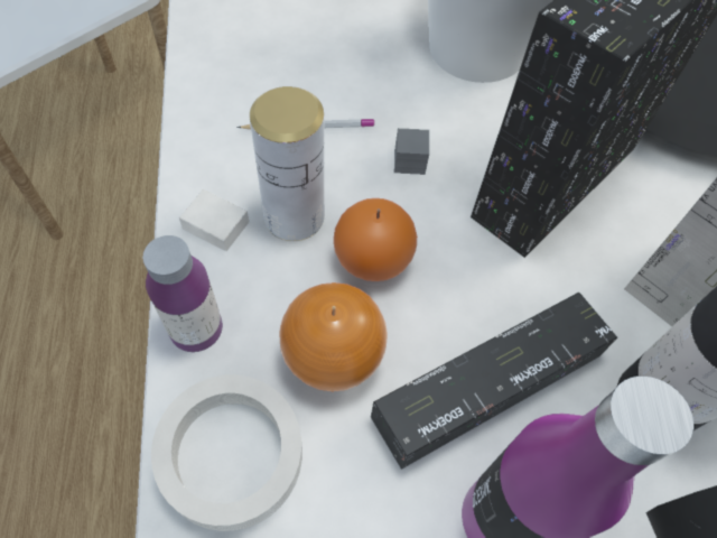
What depth would a depth sensor at the camera report for the spot at (662, 226)? In m, please. 0.581 m
quick check: the bottle at (578, 465) or the block at (214, 220) closer to cam? the bottle
How far away does the can at (290, 160) sit from the point where this was shot? In m, please. 0.461 m
What distance is there between the spot at (434, 53) and the bottle at (578, 465)? In m, please. 0.487 m
